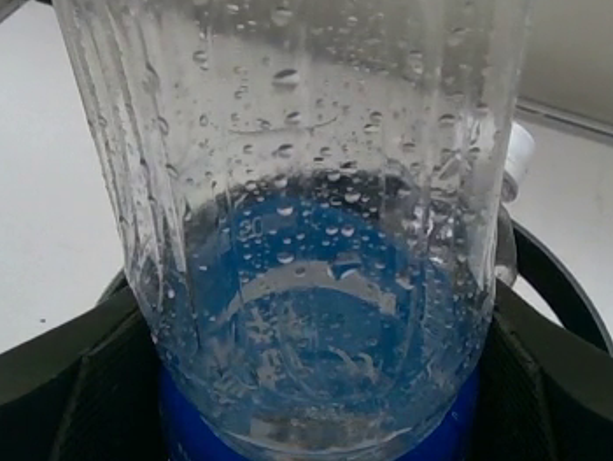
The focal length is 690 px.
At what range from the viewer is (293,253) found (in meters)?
0.068

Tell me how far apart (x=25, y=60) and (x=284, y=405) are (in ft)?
2.437

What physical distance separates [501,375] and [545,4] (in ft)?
1.879

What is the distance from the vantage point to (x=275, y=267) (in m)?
0.069

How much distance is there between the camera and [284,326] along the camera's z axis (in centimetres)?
6.9

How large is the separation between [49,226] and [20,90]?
7.34 inches

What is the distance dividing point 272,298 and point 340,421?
0.045ft

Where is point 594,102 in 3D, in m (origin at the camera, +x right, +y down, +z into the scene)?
(0.282, -0.125, 0.647)

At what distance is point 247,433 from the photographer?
68mm

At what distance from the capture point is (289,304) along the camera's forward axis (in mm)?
69

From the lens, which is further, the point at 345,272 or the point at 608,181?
the point at 608,181

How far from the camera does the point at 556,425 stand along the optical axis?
77 millimetres

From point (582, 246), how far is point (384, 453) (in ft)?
1.782

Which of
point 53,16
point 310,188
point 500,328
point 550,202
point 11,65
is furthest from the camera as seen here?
point 53,16

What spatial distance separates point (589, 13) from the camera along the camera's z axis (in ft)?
1.910

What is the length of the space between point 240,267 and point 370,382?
0.68 inches

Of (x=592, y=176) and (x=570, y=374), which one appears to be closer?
(x=570, y=374)

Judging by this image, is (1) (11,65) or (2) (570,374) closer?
(2) (570,374)

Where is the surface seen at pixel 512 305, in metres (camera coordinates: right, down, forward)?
(0.034, 0.012, 0.111)

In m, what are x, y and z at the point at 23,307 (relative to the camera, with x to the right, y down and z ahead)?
(-0.216, 0.059, 0.544)

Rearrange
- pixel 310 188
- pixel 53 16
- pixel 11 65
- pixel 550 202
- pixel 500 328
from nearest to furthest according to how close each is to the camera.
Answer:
pixel 310 188 < pixel 500 328 < pixel 550 202 < pixel 11 65 < pixel 53 16

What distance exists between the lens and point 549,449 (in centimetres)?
7.9

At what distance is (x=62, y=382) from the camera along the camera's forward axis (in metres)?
0.086
